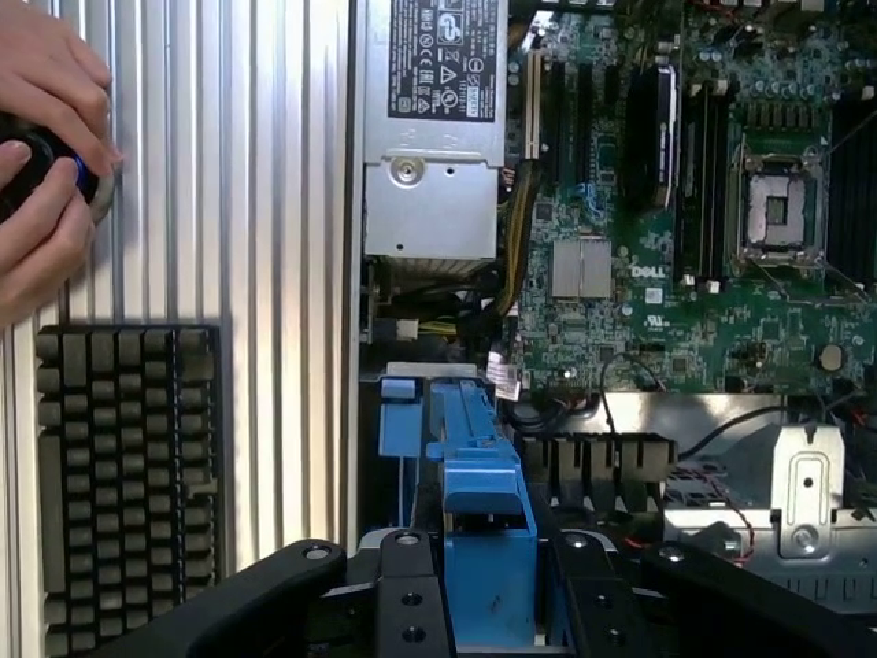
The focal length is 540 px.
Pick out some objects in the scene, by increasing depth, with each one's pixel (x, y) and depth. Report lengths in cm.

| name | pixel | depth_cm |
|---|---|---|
| silver power supply | [435, 125] | 25.2 |
| silver metal bracket | [807, 479] | 34.1 |
| black keyboard | [129, 447] | 38.5 |
| green computer motherboard | [754, 270] | 41.8 |

